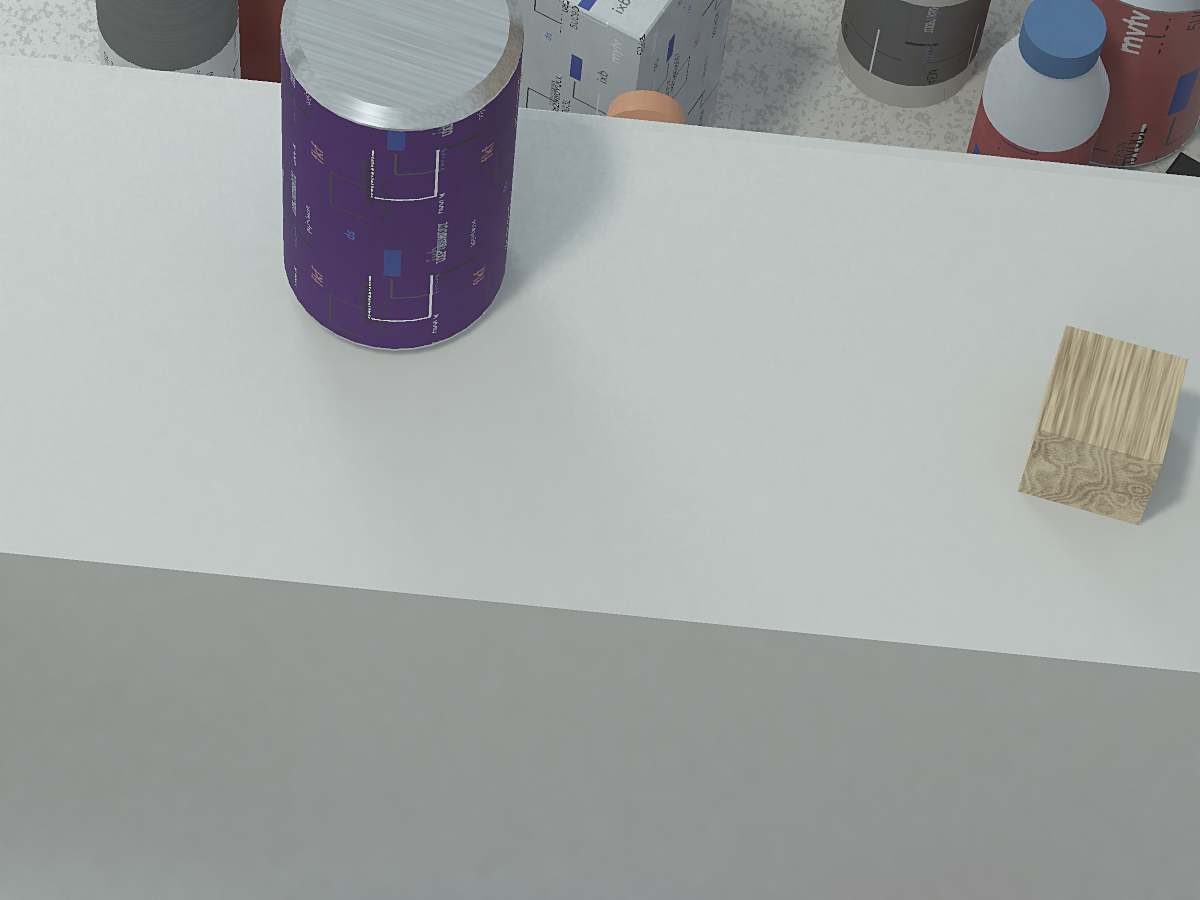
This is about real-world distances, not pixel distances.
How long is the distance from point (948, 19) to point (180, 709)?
46.2 cm

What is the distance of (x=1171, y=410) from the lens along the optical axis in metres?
1.093

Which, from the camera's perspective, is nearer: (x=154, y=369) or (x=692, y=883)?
(x=154, y=369)

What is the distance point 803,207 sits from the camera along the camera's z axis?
3.817 ft

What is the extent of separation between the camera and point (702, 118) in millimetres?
1423

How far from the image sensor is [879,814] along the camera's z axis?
119.2cm

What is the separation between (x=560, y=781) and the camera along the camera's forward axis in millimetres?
1190

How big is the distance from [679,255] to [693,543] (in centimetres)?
9.8

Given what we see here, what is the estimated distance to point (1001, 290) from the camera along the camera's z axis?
1.153 metres

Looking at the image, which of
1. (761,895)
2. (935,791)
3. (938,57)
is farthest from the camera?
(938,57)

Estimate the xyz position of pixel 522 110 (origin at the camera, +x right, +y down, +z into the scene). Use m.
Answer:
(-0.024, -0.105, 1.187)

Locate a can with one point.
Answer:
[398,162]

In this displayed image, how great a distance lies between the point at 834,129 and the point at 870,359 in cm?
37.9

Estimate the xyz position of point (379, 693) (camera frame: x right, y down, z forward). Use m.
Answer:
(-0.066, 0.073, 1.146)

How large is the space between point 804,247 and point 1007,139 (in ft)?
0.929

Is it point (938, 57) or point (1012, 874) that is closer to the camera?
point (1012, 874)

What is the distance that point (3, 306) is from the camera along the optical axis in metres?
1.128

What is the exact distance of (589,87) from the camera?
132.7cm
